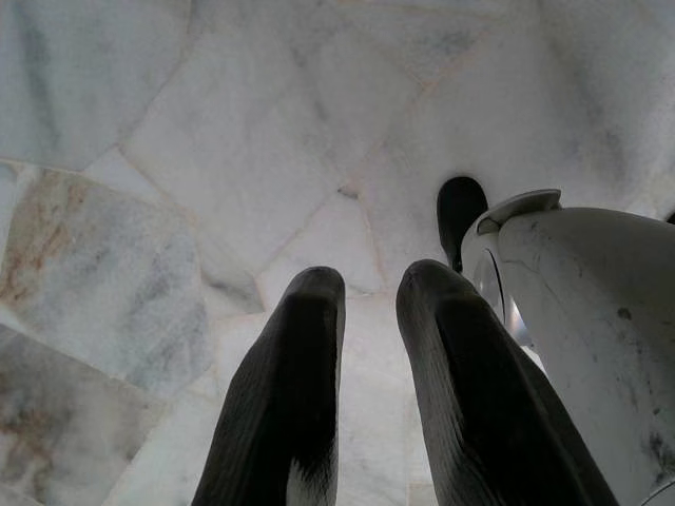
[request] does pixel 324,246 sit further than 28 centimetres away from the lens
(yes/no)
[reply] Yes
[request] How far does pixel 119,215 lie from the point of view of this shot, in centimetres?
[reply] 68.3
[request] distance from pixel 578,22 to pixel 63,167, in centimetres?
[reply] 77.4
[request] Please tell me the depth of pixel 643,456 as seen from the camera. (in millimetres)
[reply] 107
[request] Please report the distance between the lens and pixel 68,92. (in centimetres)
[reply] 65.4
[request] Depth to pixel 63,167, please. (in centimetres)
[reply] 68.0
